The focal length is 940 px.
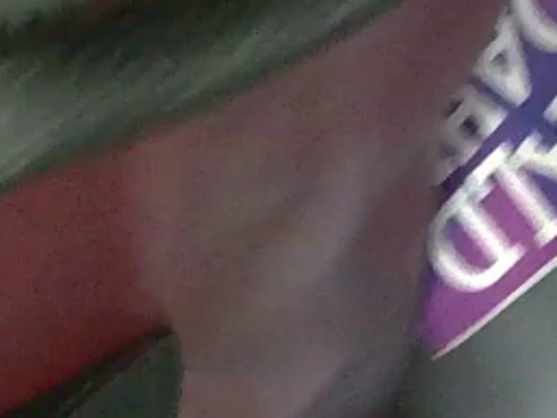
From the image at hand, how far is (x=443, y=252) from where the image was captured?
242 millimetres

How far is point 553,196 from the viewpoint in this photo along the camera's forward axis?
0.220 metres

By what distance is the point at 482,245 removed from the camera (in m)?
0.237

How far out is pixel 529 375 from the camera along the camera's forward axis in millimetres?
245

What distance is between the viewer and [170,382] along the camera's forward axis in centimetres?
13.8
